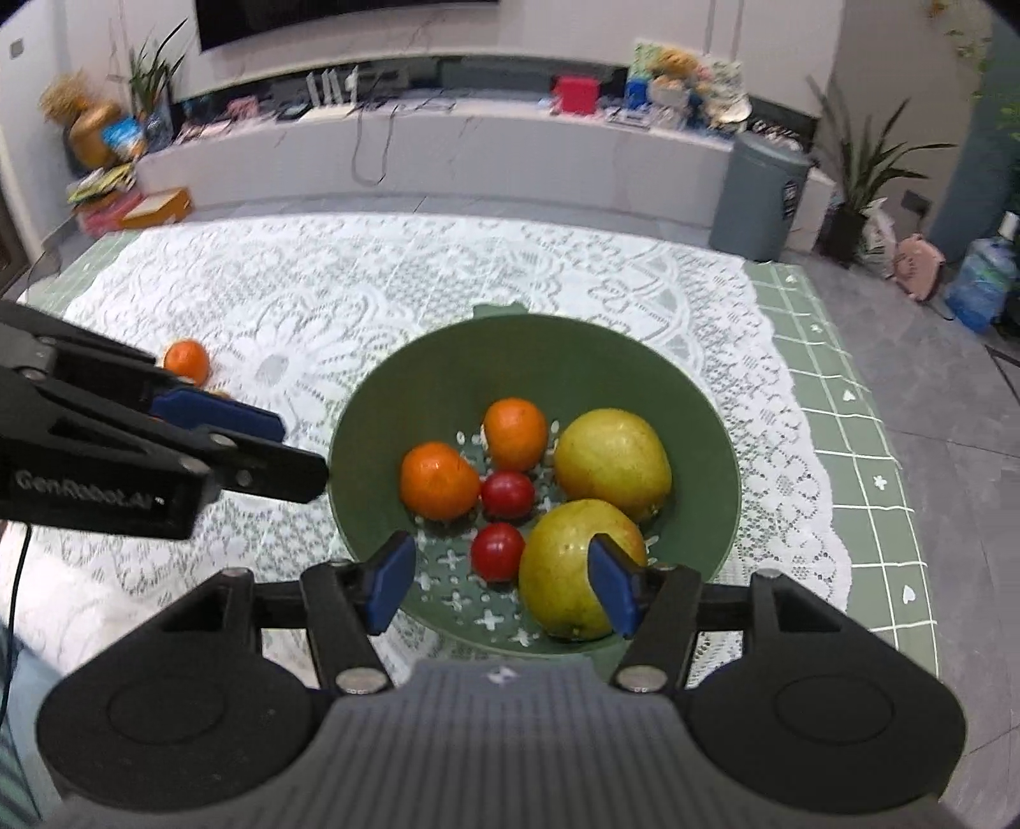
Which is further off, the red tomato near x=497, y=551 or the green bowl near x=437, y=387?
The green bowl, I'd say.

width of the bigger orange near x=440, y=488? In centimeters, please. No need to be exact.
I'd put it at 5 cm.

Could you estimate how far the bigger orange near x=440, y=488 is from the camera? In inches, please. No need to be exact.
It's 10 in away.

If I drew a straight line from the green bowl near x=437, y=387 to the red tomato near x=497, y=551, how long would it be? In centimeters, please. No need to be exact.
Roughly 10 cm.

